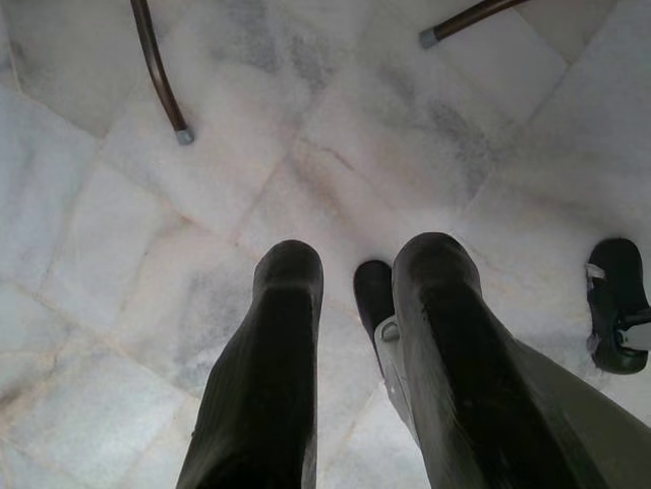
the surface at x=143, y=446 depth estimate	65.0 cm
the tiled floor at x=153, y=256 camera range	63.7 cm
the surface at x=154, y=144 camera range	63.0 cm
